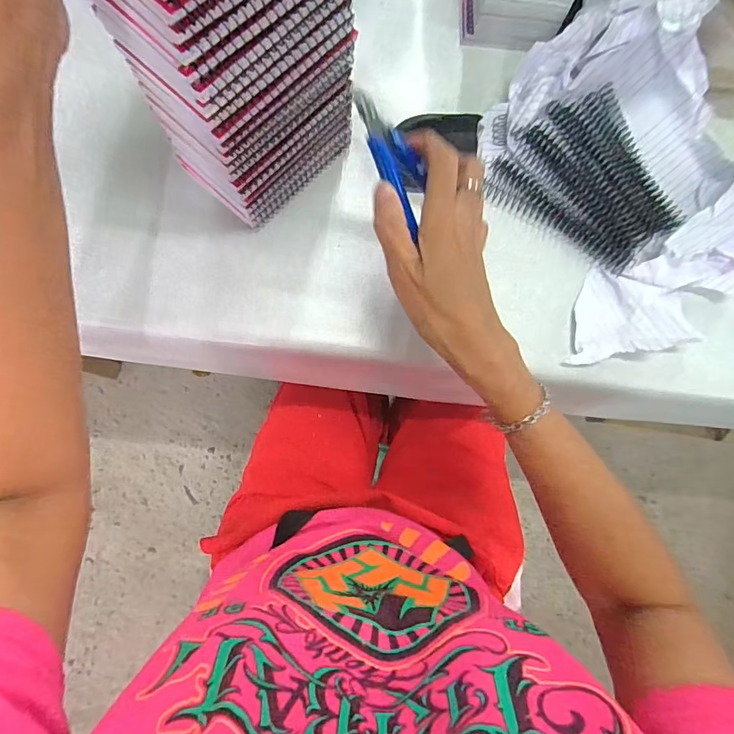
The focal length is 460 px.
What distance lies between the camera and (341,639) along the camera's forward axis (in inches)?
10.20

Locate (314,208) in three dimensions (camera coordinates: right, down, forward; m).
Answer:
(-0.048, -0.144, 0.416)

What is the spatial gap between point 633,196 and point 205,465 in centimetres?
103.1

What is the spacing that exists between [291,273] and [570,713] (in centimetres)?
34.9

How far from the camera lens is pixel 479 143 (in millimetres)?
424

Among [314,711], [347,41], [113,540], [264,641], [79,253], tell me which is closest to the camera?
[314,711]

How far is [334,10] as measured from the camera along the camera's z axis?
0.938ft

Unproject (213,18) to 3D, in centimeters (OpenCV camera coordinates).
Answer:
(-7.6, -17.3, 22.6)

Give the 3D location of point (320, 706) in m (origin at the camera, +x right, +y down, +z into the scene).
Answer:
(-0.022, 0.164, 0.219)

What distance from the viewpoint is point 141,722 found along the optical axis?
0.197 metres

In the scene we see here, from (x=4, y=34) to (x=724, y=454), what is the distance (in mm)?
1474

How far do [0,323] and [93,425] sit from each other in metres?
1.029

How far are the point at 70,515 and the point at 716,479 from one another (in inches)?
56.24

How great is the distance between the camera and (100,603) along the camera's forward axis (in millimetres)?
1026

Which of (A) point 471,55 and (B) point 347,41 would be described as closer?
(B) point 347,41

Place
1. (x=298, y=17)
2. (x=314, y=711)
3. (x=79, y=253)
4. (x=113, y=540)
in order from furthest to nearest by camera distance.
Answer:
(x=113, y=540) > (x=79, y=253) > (x=298, y=17) > (x=314, y=711)

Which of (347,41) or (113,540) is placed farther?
(113,540)

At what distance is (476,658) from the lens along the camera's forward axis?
0.244 meters

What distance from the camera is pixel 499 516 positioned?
1.769ft

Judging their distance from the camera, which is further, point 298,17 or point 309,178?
point 309,178

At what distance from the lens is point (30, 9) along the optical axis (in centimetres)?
15.9

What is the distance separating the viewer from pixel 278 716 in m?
0.212

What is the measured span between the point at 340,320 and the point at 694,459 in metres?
1.203
